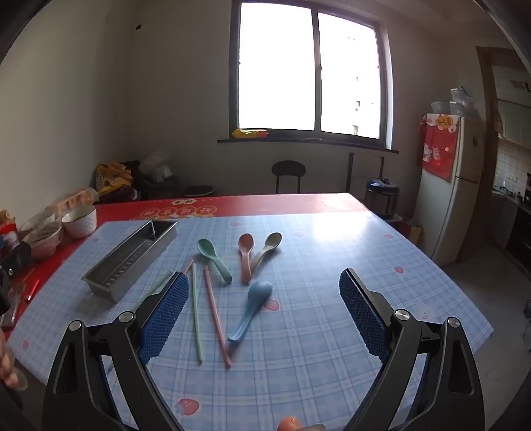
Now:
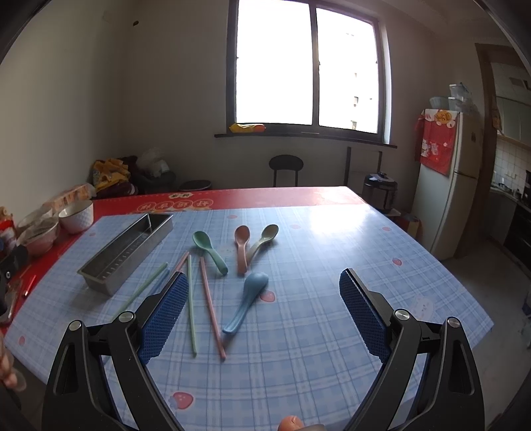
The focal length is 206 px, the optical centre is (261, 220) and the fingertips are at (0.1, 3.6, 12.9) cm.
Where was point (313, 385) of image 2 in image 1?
[317, 391]
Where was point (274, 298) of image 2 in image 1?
[278, 306]
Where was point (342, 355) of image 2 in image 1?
[345, 363]
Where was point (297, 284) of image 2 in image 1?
[301, 293]
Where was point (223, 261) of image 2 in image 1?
[227, 269]
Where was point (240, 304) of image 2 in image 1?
[245, 313]
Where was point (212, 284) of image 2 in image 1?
[216, 293]
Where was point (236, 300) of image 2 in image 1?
[241, 309]
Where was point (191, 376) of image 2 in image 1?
[197, 383]
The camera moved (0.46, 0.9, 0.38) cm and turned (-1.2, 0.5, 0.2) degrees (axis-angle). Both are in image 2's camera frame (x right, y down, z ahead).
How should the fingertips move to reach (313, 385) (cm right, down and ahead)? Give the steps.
Match in image 1: (317, 391)
Lens distortion: too large to triangulate
Depth by eye ≈ 17.5 cm
Right of the camera ≈ 6.0 cm
Down from the camera ≈ 19.1 cm
From the fingertips = (right, down, depth) − fingertips = (6.0, 19.1, 17.5) − (0.1, 3.6, 12.9) = (5.9, 15.5, 4.6) cm
Would the fingertips close on that exact spot? no
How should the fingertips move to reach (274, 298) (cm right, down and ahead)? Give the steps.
Match in image 1: (278, 306)
Lens distortion: small
Corrected for the turn = (278, 306) rotated by (1.2, -0.5, -0.2) degrees = (276, 301)
Disparity in y = 301 − 298 = 3 px, too small to triangulate
Depth by eye ≈ 31.2 cm
Right of the camera ≈ 2.0 cm
Down from the camera ≈ 12.4 cm
From the fingertips = (right, down, depth) − fingertips = (2.0, 12.4, 31.2) − (0.1, 3.6, 12.9) = (1.9, 8.8, 18.3) cm
Would the fingertips close on that exact spot? no
